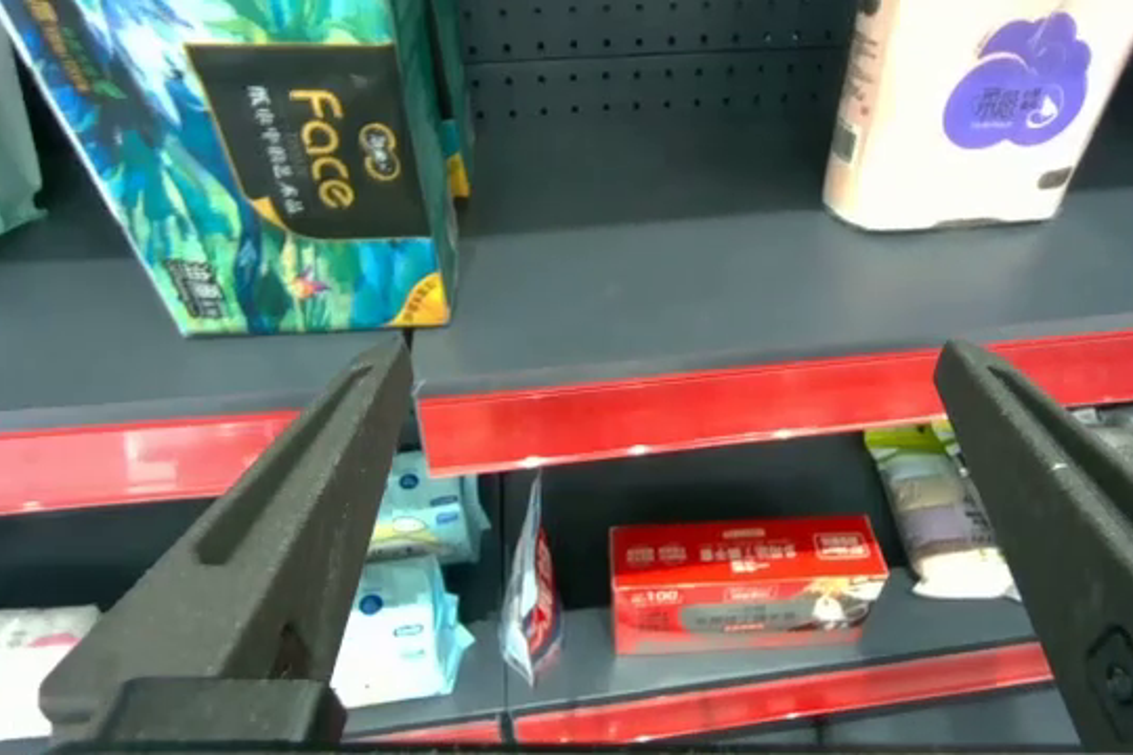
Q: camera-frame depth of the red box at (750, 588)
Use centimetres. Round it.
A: 59 centimetres
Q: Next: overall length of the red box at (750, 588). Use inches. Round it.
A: 9 inches
